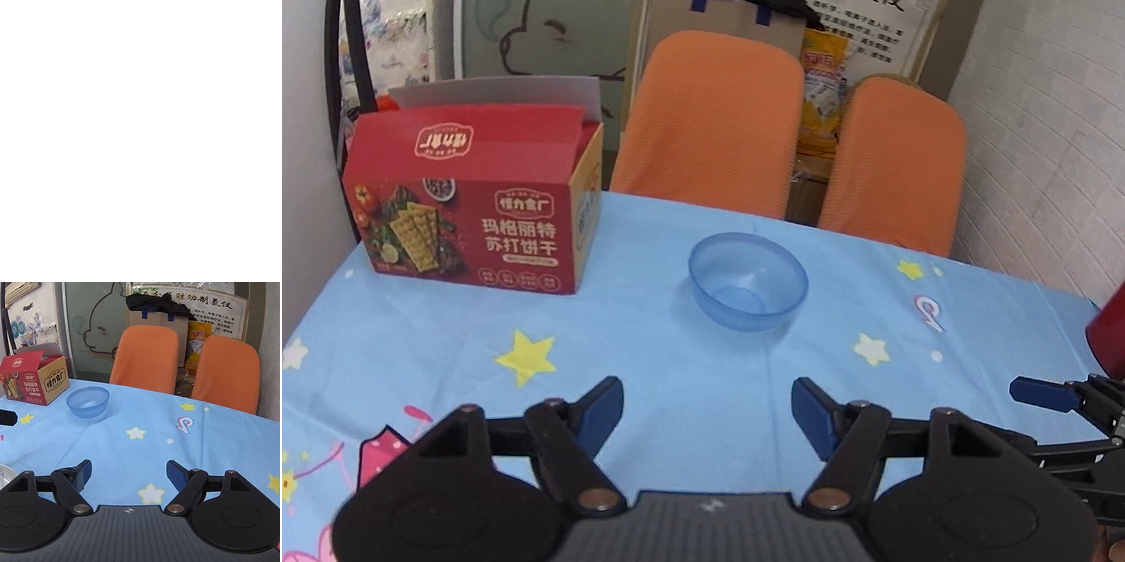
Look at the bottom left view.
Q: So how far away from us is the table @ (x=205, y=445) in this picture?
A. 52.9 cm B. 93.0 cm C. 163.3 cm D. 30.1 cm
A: D.
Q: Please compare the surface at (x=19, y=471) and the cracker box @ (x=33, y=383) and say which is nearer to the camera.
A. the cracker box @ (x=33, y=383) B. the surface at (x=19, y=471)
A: B.
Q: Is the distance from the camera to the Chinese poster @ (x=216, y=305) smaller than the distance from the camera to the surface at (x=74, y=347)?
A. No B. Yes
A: B.
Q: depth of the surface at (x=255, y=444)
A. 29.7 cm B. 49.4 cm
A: A.
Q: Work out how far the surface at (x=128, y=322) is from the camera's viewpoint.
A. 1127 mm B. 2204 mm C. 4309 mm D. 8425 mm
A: A.
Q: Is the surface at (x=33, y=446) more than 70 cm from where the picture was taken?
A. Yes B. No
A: B.
